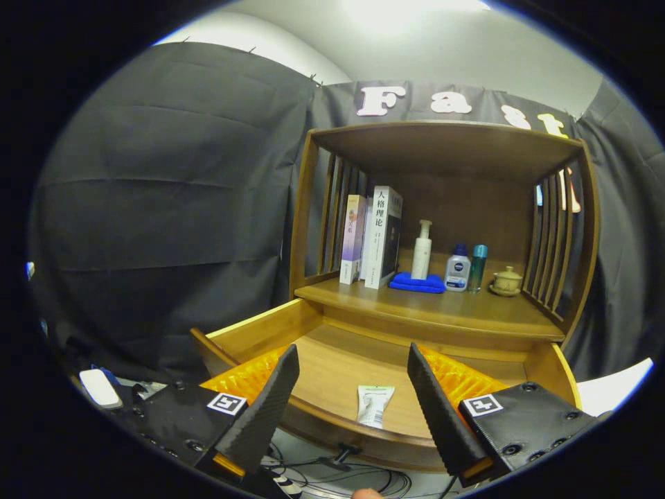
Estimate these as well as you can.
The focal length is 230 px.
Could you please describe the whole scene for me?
A wooden cabinet with an open drawer stands in front of dark curtains, with books, bottles, a folded cloth and a lidded pot on its shelf. A small tube-like packet lies in the drawer, and two gripper jaws with orange parts reach in from the bottom. Large letters are fixed above the cabinet.
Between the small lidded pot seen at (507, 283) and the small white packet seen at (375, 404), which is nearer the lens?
The small white packet.
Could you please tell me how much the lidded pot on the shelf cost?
I can't tell from the photo.
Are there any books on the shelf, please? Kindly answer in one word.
Yes
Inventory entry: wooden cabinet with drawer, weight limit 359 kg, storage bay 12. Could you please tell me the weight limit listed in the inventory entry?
359 kg
